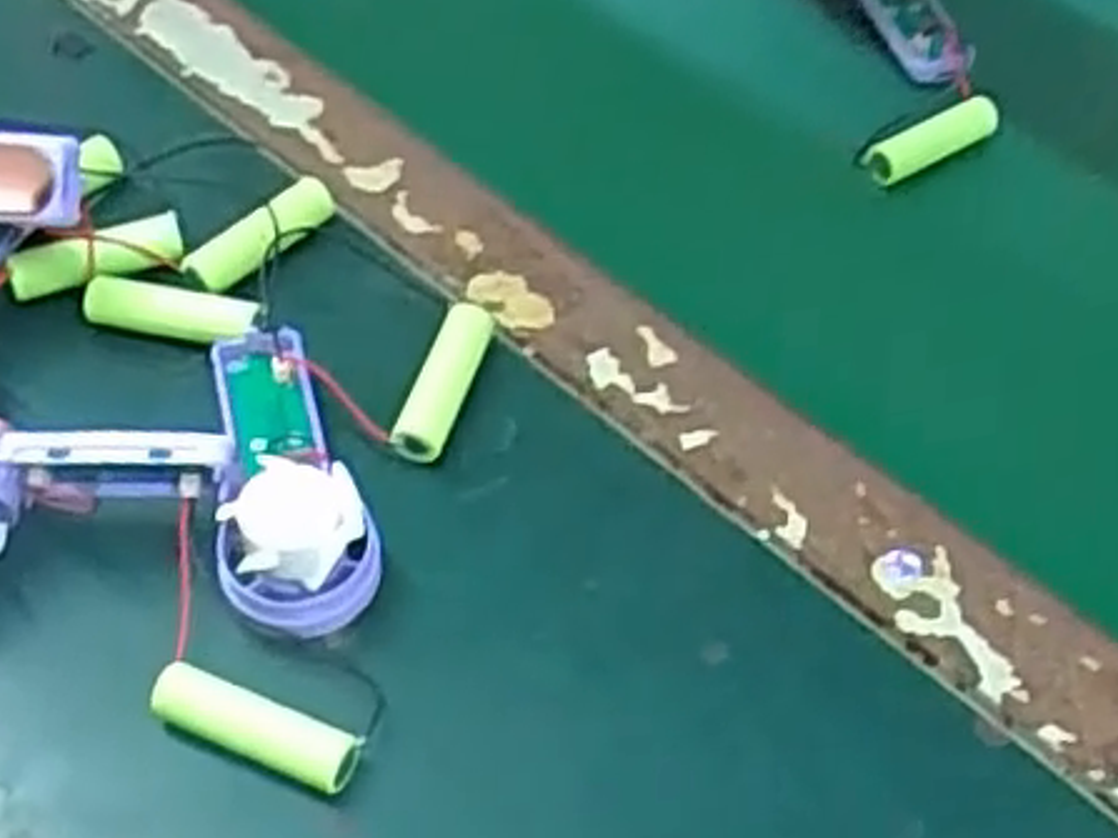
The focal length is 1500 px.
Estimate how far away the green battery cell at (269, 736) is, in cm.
36.0
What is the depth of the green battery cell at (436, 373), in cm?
40.7
